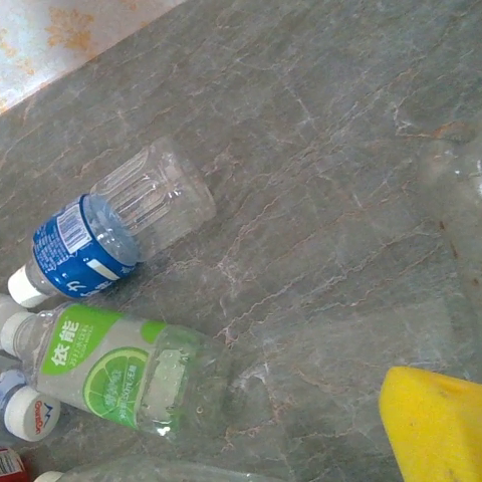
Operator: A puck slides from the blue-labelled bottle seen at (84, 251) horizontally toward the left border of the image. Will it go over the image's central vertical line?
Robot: no
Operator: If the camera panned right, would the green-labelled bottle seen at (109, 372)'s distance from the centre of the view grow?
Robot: yes
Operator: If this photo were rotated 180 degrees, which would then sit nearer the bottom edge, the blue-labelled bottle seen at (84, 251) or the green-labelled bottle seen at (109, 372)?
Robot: the blue-labelled bottle
